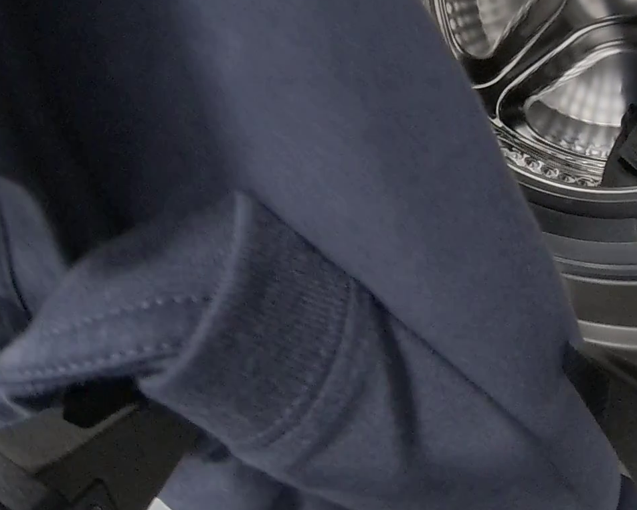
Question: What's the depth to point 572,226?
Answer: roughly 20.7cm

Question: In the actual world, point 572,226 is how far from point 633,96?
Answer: roughly 27.4cm

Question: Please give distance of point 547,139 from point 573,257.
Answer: roughly 29.9cm

